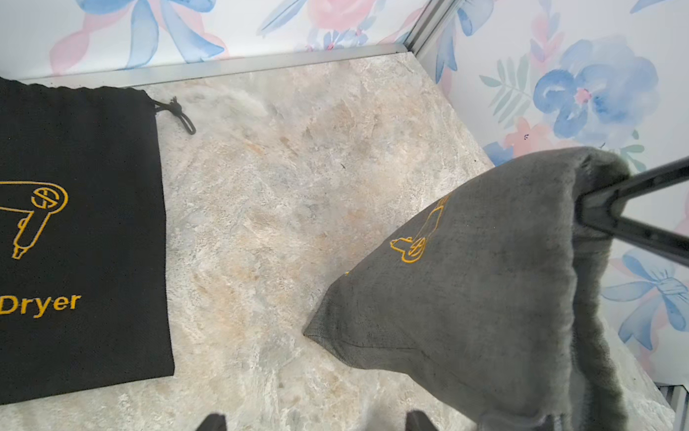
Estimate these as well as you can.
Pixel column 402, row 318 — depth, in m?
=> Maybe 0.237 m.
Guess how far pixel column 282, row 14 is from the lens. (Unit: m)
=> It's 0.450 m away.
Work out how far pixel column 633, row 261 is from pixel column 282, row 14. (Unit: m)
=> The distance is about 0.648 m.
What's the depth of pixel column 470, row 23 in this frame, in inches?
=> 25.1 in.
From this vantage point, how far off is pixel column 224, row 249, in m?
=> Maybe 0.306 m.
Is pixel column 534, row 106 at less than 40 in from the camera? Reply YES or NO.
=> YES
